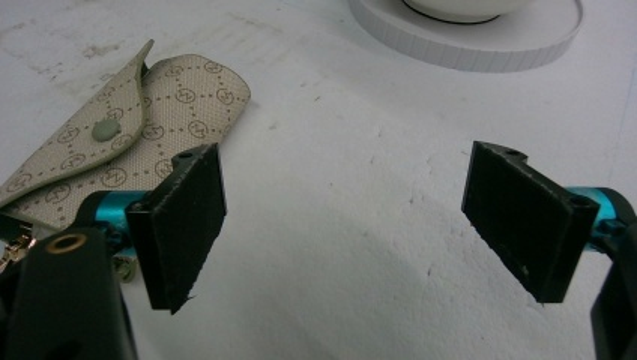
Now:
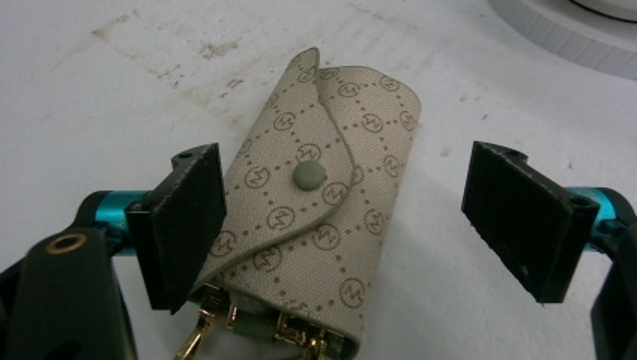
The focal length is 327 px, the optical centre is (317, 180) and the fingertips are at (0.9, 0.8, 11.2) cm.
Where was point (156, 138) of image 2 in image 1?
[23, 121]
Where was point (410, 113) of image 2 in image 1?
[230, 90]
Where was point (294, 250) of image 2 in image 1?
[82, 187]
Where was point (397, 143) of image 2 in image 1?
[208, 112]
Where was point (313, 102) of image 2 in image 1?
[130, 78]
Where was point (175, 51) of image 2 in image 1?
[60, 52]
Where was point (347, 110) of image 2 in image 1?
[166, 86]
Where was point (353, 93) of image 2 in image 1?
[176, 74]
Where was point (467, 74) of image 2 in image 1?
[313, 66]
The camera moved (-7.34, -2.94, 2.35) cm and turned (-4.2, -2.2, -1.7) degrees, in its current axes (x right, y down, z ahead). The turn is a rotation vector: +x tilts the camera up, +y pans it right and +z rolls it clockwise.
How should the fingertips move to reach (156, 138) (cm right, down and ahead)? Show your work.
Same point in image 1: (23, 121)
Lens distortion: small
Without the rotation = (23, 121) rotated by (4.2, 2.2, 1.7) degrees = (43, 90)
Shift in x = 43 − 156 = -113 px
Pixels from centre = 43 − 317 = -274 px
Depth = (focal length × move right − pixels from centre × move ahead) ÷ shift = (327 × (-7.34) − (-274) × 2.35) ÷ (-113) = (-2400.18 − (-643.9)) ÷ (-113) = -1756.28 ÷ (-113) = 15.5 cm
Right of the camera = (x − centre x) × depth ÷ focal length = (156 − 317) × 15.5 ÷ 327 = -7.6 cm
Down from the camera = (y − centre y) × depth ÷ focal length = (138 − 180) × 15.5 ÷ 327 = -2.0 cm
From the fingertips = (right, down, depth) − fingertips = (-7.6, -2.0, 15.5) − (0.9, 0.8, 11.2) = (-8.5, -2.8, 4.3) cm
Between the fingers? no
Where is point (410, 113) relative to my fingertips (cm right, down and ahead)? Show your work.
Same point in image 1: (230, 90)
Lens distortion: small
Without the rotation = (230, 90) rotated by (4.2, 2.2, 1.7) degrees = (245, 62)
Shift in x = 245 − 410 = -165 px
Pixels from centre = 245 − 317 = -72 px
Depth = (focal length × move right − pixels from centre × move ahead) ÷ shift = (327 × (-7.34) − (-72) × 2.35) ÷ (-165) = (-2400.18 − (-169.2)) ÷ (-165) = -2230.98 ÷ (-165) = 13.5 cm
Right of the camera = (x − centre x) × depth ÷ focal length = (410 − 317) × 13.5 ÷ 327 = 3.8 cm
Down from the camera = (y − centre y) × depth ÷ focal length = (113 − 180) × 13.5 ÷ 327 = -2.8 cm
From the fingertips = (right, down, depth) − fingertips = (3.8, -2.8, 13.5) − (0.9, 0.8, 11.2) = (2.9, -3.6, 2.3) cm
Between the fingers? no
